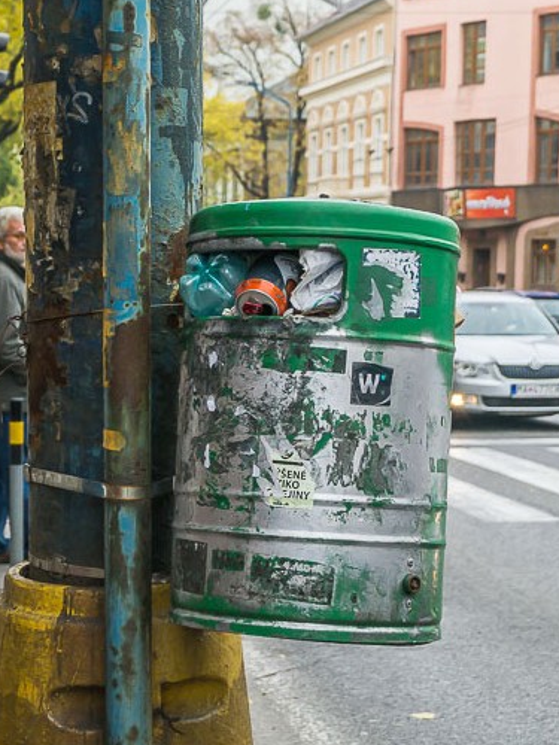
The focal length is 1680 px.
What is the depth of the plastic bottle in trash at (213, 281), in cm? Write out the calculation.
Edges: (179, 279), (244, 278)
Real size ≈ 11.7 cm
Size in the image = √((244 - 179)² + (279 - 278)²) = 65 px
Distance from the camera = focal length · real size / size in the image = 1680 · 11.7 / 65 = 302.4 cm
